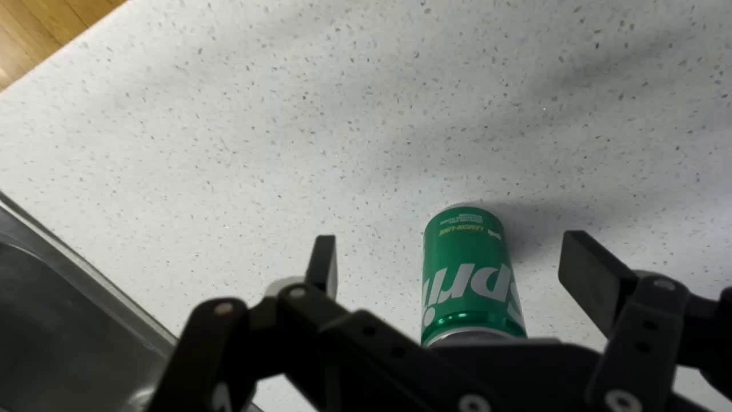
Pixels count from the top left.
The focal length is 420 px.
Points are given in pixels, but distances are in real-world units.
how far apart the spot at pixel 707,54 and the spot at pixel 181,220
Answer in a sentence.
The 3D distance between the spot at pixel 707,54 and the spot at pixel 181,220 comes to 335mm.
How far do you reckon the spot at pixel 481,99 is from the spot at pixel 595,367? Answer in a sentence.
From the spot at pixel 481,99 to the spot at pixel 595,367 it is 176mm.
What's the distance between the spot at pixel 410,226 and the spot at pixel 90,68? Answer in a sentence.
The spot at pixel 90,68 lies at a distance from the spot at pixel 410,226 of about 222mm.
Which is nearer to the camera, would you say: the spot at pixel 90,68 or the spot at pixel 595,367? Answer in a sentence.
When the spot at pixel 90,68 and the spot at pixel 595,367 are compared by distance to the camera, the closer is the spot at pixel 595,367.
